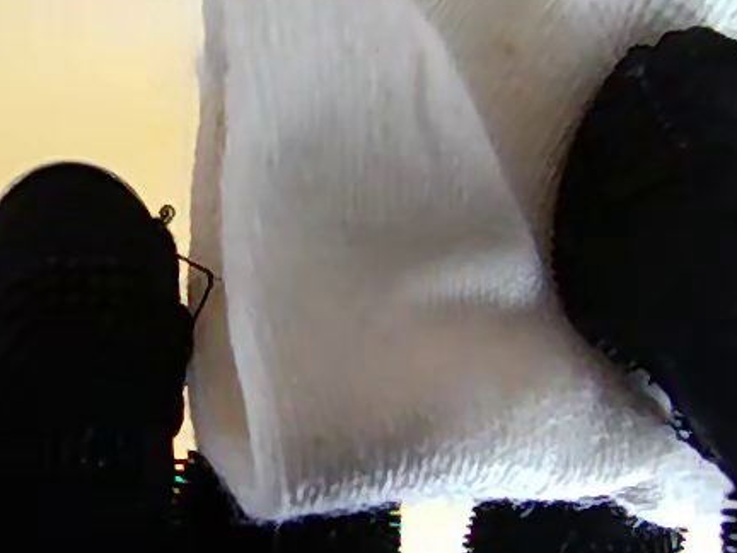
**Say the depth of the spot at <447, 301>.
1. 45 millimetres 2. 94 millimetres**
2. 94 millimetres

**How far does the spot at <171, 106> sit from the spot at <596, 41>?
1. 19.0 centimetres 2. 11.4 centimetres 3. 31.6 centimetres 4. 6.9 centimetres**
3. 31.6 centimetres

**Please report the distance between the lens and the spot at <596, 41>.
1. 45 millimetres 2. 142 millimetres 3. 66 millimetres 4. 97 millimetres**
4. 97 millimetres

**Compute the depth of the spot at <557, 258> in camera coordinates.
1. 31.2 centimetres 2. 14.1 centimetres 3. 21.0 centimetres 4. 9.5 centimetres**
4. 9.5 centimetres

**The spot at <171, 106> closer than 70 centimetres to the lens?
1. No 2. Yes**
2. Yes

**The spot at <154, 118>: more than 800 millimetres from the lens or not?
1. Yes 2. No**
2. No

